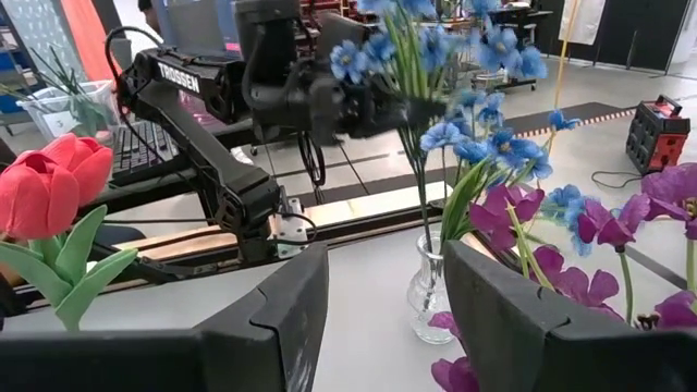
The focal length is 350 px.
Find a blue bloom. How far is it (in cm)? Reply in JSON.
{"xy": [350, 60], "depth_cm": 29.4}
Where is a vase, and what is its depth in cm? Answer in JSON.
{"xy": [427, 293], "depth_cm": 40.7}
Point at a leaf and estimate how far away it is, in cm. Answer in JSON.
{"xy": [71, 261], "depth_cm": 22.2}
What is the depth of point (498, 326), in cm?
7.3
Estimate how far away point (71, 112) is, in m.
0.939
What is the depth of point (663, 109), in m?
2.526
